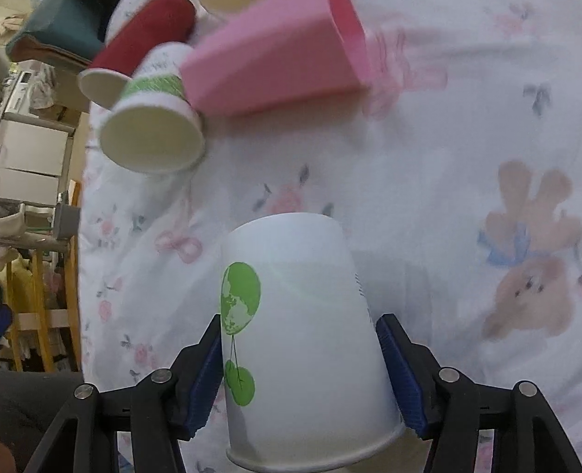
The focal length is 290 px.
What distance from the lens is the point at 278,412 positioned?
0.230 feet

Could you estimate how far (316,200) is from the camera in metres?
0.142

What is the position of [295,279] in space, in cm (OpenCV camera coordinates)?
(0.1, 1.4, 9.0)

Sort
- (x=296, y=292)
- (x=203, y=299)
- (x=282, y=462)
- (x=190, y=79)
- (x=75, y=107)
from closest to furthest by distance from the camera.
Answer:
(x=282, y=462) → (x=296, y=292) → (x=190, y=79) → (x=203, y=299) → (x=75, y=107)

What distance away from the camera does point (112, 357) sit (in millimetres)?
200

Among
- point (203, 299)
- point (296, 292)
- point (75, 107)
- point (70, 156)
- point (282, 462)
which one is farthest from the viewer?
point (70, 156)

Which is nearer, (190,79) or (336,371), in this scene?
(336,371)

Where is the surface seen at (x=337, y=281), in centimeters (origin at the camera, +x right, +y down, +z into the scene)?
(1.6, 1.5, 9.3)

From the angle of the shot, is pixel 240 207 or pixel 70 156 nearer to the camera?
pixel 240 207

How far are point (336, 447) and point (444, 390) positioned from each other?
34 millimetres

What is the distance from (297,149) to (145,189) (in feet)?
0.465

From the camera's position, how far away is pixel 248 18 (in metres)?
0.107

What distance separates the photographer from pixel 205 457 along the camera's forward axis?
0.469ft

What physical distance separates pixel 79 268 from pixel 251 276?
27.6 centimetres

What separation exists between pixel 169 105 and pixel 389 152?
11.9 centimetres

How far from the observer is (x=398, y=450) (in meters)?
0.096

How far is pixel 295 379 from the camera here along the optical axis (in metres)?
0.074

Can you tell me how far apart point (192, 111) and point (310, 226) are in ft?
0.350

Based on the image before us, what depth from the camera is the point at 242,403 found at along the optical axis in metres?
0.077

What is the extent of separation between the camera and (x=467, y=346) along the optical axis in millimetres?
94

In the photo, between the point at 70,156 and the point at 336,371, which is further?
the point at 70,156

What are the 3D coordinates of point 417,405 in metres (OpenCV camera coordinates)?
(0.034, 0.046, 0.062)
